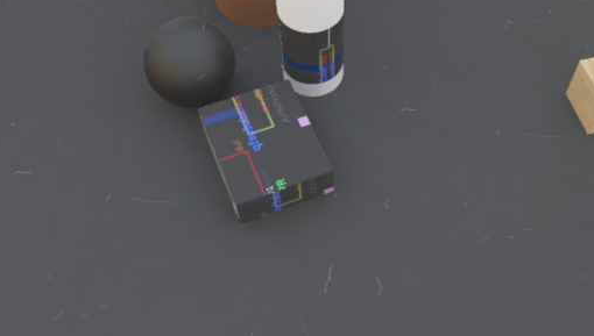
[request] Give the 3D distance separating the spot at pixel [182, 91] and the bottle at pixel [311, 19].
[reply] 10.6 cm
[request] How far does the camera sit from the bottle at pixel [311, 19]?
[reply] 50.0 cm
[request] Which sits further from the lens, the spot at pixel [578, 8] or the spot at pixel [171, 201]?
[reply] the spot at pixel [578, 8]
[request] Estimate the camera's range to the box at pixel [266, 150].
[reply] 51.4 cm
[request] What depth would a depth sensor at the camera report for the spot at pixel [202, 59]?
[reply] 52.1 cm
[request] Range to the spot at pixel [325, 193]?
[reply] 52.6 cm
